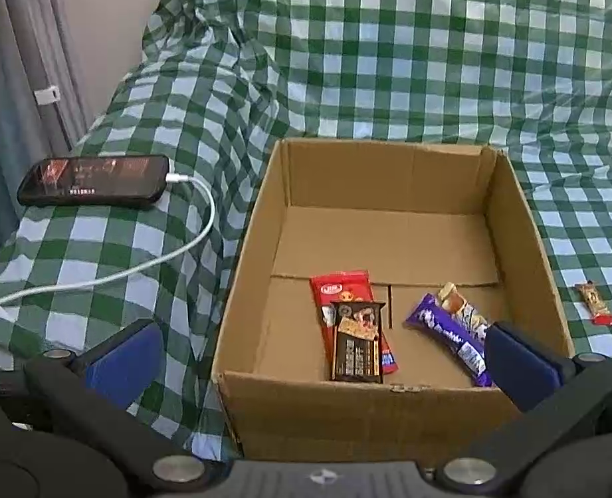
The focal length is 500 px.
Q: what's the gap in depth from pixel (426, 434) to the charging phone at pixel (94, 180)
A: approximately 101 mm
Q: how far away is the green-checked cloth at pixel (441, 27) from the camera in this shot
A: approximately 759 mm
Q: If I drew a straight line from pixel (380, 129) to pixel (507, 203), how long would it be?
A: approximately 347 mm
Q: Of pixel (270, 140) and pixel (592, 321), which is a longer way from the camera?
A: pixel (270, 140)
Q: Is pixel (605, 197) or pixel (380, 129) the nearer one?
A: pixel (605, 197)
